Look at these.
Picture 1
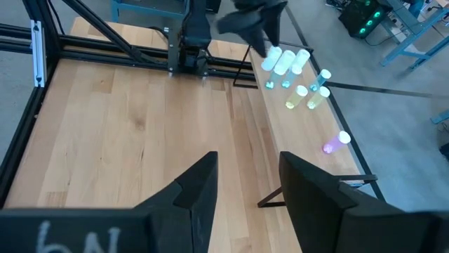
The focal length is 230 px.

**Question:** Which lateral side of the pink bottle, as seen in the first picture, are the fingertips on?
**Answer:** Left

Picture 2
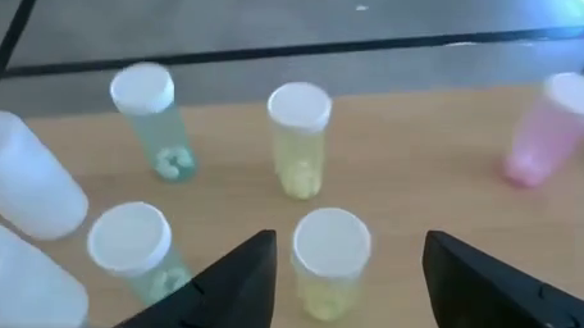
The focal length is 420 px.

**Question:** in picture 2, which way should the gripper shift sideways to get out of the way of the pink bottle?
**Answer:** Left

